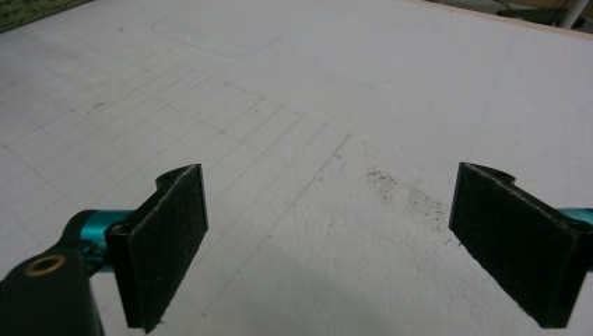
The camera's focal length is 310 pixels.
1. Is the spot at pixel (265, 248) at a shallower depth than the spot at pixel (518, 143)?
yes
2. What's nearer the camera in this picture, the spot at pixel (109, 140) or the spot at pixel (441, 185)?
The nearer one is the spot at pixel (441, 185).
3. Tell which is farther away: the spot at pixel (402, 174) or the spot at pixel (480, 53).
The spot at pixel (480, 53) lies farther out.
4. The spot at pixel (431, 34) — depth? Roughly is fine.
The depth is 0.32 meters.
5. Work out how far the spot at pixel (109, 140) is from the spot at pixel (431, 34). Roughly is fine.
Estimated: 0.32 meters.
